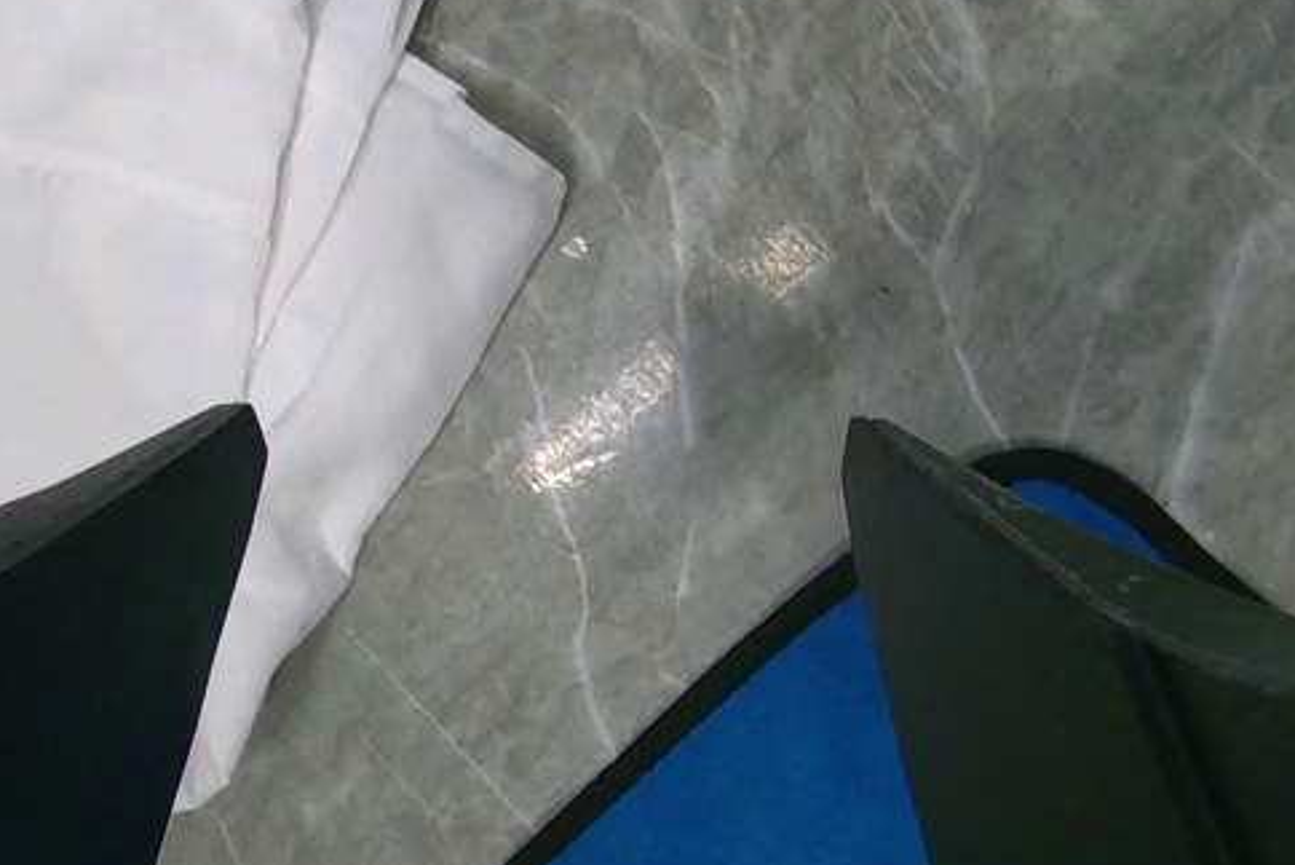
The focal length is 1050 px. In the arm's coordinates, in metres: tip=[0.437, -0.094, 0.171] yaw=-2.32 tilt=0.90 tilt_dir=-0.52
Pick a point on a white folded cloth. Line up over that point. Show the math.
White folded cloth: at (89, 199)
Where the gripper would land: (721, 368)
Error right in the picture ~ -0.191 m
Error up in the picture ~ 0.048 m
Picture right, in the arm's axes = (cos(yaw), sin(yaw)) = (cos(-2.32), sin(-2.32)) = (-0.681, -0.732)
Picture up, in the arm's axes = (-sin(yaw), cos(yaw)) = (0.732, -0.681)
Move = error right * picture right + error up * picture up = -0.191 * (-0.681, -0.732) + 0.048 * (0.732, -0.681) = (0.165, 0.107) m
Target = tip + move = (0.437, -0.094) + (0.165, 0.107) = (0.602, 0.013) m
Distance to move = sqrt(0.165**2 + 0.107**2) = 0.197 m
Lined up before the move (within 0.02 m)? 0.197 >= 0.02, so no
